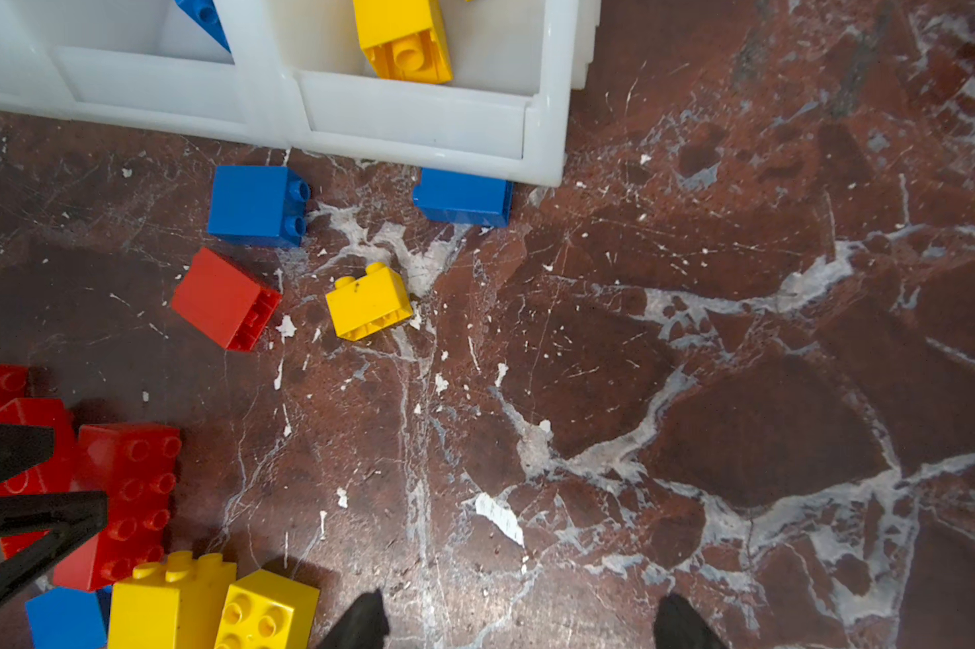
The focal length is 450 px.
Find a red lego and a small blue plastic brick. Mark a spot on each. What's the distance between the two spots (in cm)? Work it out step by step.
Red lego: pixel (228, 305), depth ≈ 20.7 cm
Small blue plastic brick: pixel (453, 197), depth ≈ 19.4 cm
Gap in the image plane ≈ 11.4 cm
Depth gap = 20.7 − 19.4 = 1.3 cm
Distance = √(gap in the image plane² + depth gap²) = √(11.4² + 1.3²) = 11.5 cm
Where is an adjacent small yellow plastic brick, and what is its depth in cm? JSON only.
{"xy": [167, 605], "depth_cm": 18.3}
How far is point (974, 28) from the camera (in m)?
0.183
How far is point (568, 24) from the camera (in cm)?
13.9
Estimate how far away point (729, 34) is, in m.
0.198
